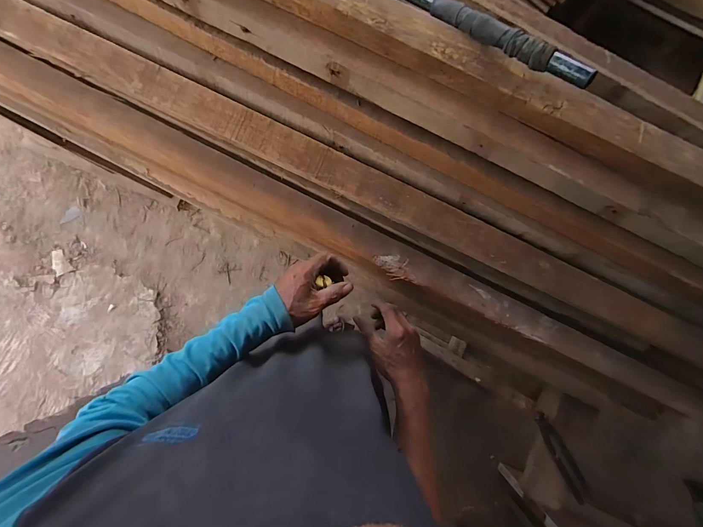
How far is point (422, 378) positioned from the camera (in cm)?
50.6

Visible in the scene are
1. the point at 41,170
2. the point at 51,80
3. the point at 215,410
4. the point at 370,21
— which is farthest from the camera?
the point at 41,170

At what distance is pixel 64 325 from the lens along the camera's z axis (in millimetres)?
1264

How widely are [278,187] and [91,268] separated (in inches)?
48.68

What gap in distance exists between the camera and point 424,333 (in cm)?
147.3

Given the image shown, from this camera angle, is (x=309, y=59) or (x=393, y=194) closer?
(x=309, y=59)

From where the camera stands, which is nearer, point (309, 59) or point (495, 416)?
point (309, 59)

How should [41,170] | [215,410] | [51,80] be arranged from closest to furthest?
[215,410]
[51,80]
[41,170]

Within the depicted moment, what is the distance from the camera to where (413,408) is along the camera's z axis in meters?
0.49

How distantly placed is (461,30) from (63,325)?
161.3 centimetres

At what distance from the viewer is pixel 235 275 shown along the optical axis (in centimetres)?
141.5

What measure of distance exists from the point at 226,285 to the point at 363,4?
1223 mm

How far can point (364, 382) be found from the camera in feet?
1.45

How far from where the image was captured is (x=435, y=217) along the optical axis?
1.712 feet

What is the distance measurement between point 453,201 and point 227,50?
414 millimetres

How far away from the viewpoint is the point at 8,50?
50.7 centimetres

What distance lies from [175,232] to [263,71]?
3.620 ft

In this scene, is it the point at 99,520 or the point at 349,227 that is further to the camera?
the point at 349,227

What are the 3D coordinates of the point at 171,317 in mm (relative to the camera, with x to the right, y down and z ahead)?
(-754, 227, 1355)

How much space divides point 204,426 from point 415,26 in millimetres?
507

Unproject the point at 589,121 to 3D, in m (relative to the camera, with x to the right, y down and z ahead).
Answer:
(0.328, -0.195, 0.437)

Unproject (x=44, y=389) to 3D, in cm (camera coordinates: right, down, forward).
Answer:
(-116.5, 47.8, 123.8)

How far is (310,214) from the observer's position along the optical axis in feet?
1.80
